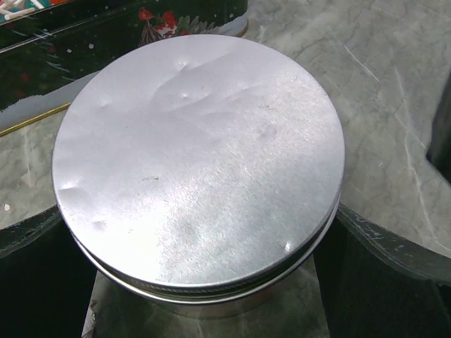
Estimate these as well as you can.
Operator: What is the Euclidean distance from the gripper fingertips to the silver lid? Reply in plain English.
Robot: The distance separating the silver lid from the fingertips is 0.053 metres.
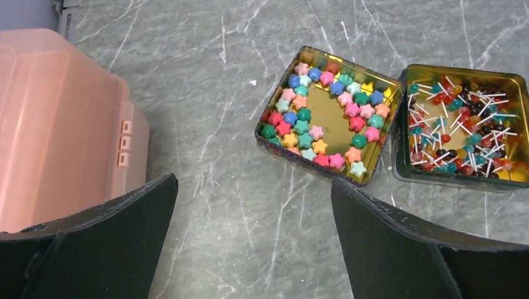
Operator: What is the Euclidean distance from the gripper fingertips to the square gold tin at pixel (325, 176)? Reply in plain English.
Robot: The distance separating the square gold tin at pixel (325, 176) from the fingertips is 0.255 metres.
